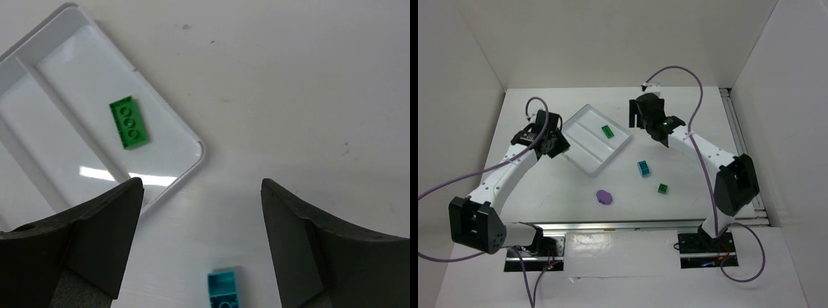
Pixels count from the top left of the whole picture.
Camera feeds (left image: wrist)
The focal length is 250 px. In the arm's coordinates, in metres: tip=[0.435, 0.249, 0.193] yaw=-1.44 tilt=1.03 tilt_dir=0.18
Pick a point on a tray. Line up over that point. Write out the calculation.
Tray: at (202, 148)
Spot straight below the gripper: (217, 189)
Offset right in the image ≈ -0.019 m
Offset up in the image ≈ 0.051 m
Image right, in the arm's axes = (cos(yaw), sin(yaw)) = (cos(-1.44), sin(-1.44)) = (0.130, -0.991)
Image up, in the arm's axes = (-sin(yaw), cos(yaw)) = (0.991, 0.130)
Move = offset right × image right + offset up × image up = -0.019 × (0.130, -0.991) + 0.051 × (0.991, 0.130) = (0.048, 0.025) m
Goal = tip + move = (0.435, 0.249) + (0.048, 0.025) = (0.483, 0.274) m
Distance to move = √(0.048² + 0.025²) = 0.054 m
Lined up to begin with (within 0.02 m)? 0.054 ≥ 0.02, so no
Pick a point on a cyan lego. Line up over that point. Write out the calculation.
Cyan lego: at (224, 289)
Spot straight below the gripper: (217, 189)
Offset right in the image ≈ 0.010 m
Offset up in the image ≈ -0.110 m
Image right, in the arm's axes = (cos(yaw), sin(yaw)) = (cos(-1.44), sin(-1.44)) = (0.130, -0.991)
Image up, in the arm's axes = (-sin(yaw), cos(yaw)) = (0.991, 0.130)
Move = offset right × image right + offset up × image up = 0.010 × (0.130, -0.991) + (-0.110) × (0.991, 0.130) = (-0.108, -0.024) m
Goal = tip + move = (0.435, 0.249) + (-0.108, -0.024) = (0.327, 0.225) m
Distance to move = √((-0.108)² + (-0.024)²) = 0.111 m
Lined up to begin with (within 0.02 m)? 0.111 ≥ 0.02, so no
